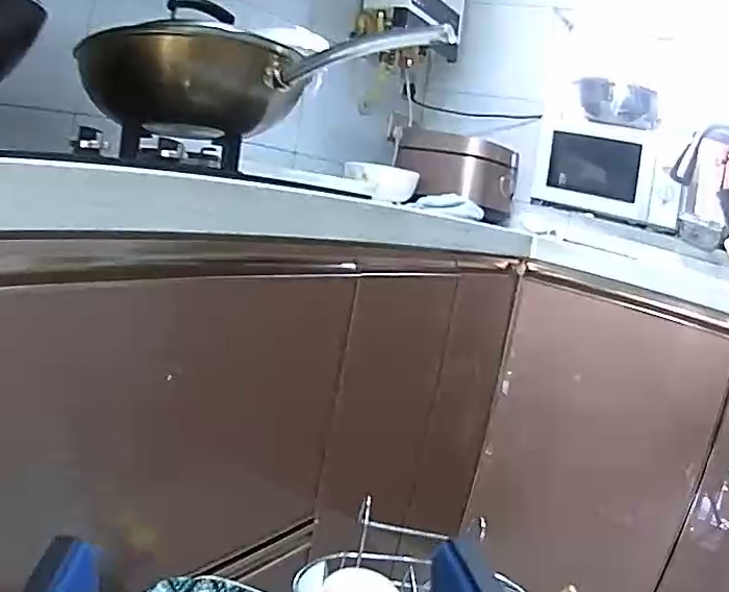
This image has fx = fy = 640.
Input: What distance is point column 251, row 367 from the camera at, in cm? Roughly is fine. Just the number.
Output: 57
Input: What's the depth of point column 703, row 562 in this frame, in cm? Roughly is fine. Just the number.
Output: 101
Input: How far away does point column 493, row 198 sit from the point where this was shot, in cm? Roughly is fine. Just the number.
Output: 158
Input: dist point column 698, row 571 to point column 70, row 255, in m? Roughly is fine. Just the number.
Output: 1.18
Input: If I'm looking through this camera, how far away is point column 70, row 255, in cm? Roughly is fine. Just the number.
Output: 38
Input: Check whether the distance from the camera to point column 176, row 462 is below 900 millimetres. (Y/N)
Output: Y
